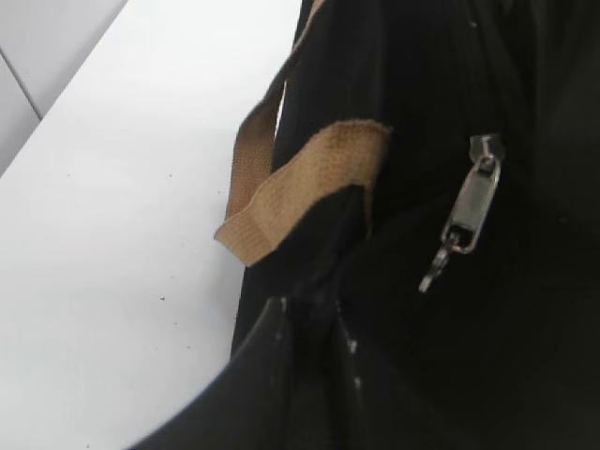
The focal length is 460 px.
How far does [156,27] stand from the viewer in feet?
1.738

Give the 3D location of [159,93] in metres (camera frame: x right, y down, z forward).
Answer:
(-0.138, -0.115, 0.458)

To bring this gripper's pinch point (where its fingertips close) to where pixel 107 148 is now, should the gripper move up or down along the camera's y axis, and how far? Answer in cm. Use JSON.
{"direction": "up", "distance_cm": 8.6}

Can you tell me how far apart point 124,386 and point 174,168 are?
0.599 feet

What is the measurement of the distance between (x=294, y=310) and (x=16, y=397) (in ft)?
0.833

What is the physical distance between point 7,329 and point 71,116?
0.214 m

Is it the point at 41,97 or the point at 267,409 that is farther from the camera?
the point at 41,97

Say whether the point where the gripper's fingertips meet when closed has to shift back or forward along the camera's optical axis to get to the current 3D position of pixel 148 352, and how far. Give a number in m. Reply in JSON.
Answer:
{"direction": "forward", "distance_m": 0.173}

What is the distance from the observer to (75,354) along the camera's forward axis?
29.2cm

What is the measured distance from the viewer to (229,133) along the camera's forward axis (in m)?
0.421

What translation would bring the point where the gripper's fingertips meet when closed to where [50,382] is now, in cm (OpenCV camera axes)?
(-15.3, 7.3, 16.1)

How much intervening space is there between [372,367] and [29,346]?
287mm

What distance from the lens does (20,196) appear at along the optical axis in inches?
14.76

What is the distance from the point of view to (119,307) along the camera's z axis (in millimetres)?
313

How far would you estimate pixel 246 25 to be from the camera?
532 millimetres

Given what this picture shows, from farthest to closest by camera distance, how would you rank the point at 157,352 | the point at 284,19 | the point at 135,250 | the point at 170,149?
the point at 284,19 > the point at 170,149 > the point at 135,250 > the point at 157,352

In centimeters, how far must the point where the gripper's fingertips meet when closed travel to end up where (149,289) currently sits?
22.9

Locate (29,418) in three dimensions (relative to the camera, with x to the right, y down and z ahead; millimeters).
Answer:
(-156, 121, 269)

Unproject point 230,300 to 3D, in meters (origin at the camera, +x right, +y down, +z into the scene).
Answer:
(-0.048, 0.063, 0.318)

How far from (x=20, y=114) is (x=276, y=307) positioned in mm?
429

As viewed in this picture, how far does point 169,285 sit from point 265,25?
13.37 inches

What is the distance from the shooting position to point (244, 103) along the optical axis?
0.448 meters

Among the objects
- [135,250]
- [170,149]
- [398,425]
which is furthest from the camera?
[170,149]

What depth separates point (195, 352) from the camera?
0.963 feet

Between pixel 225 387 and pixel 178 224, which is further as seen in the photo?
pixel 178 224

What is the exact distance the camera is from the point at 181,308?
1.026 ft

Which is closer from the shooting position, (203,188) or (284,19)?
(203,188)
